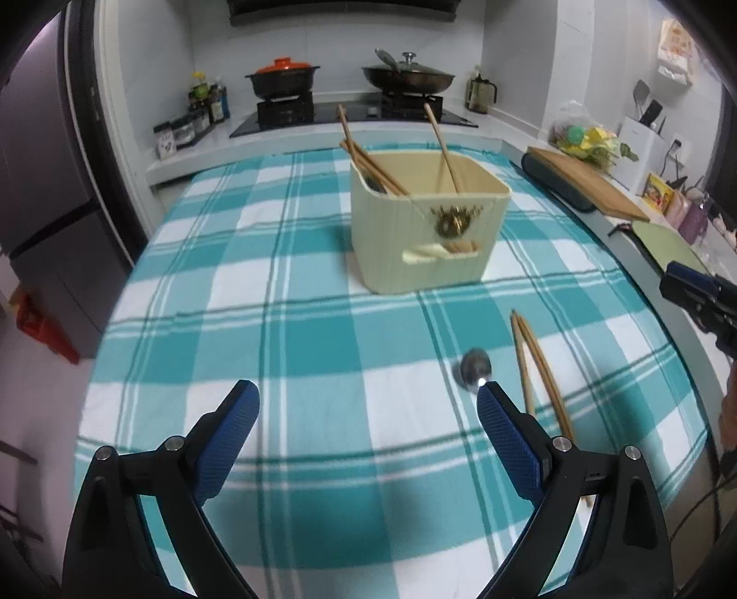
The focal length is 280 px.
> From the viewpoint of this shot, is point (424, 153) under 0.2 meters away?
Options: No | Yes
No
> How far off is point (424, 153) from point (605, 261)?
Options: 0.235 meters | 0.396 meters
0.396 meters
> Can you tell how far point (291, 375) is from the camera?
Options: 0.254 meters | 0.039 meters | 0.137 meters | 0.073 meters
0.254 meters
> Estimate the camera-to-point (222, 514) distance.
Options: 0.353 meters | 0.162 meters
0.162 meters
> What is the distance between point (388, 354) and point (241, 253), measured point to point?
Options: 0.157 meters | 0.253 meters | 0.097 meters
0.253 meters
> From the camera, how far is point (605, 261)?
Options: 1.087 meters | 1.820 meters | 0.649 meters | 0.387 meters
0.387 meters
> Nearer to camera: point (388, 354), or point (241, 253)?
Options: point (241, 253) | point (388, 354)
point (388, 354)
